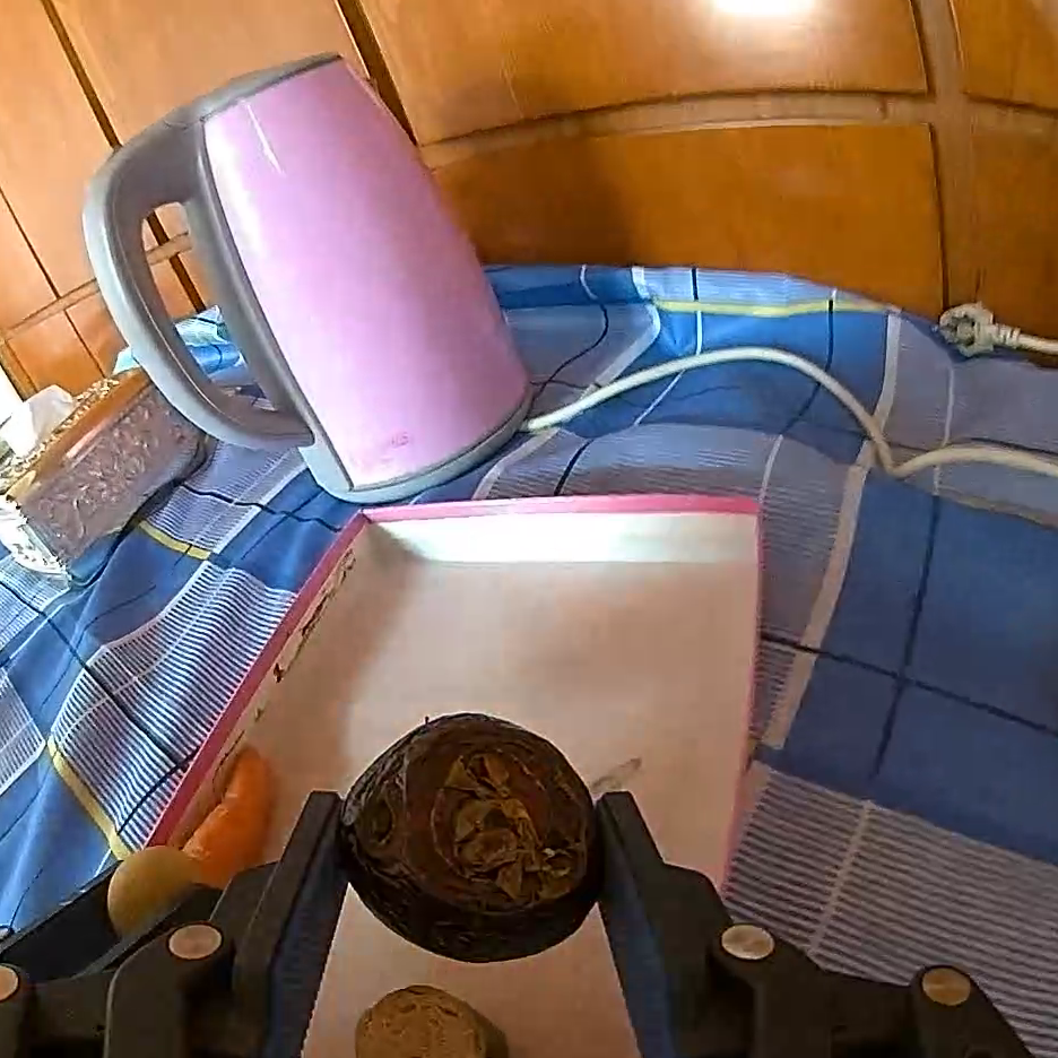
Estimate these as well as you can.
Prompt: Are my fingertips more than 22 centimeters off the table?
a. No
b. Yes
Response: a. No

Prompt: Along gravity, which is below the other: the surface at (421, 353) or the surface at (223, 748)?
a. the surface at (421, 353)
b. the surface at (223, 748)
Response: b. the surface at (223, 748)

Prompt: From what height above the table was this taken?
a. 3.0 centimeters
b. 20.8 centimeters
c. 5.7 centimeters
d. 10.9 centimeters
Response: b. 20.8 centimeters

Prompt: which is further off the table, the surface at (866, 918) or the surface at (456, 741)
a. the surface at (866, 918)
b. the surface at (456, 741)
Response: b. the surface at (456, 741)

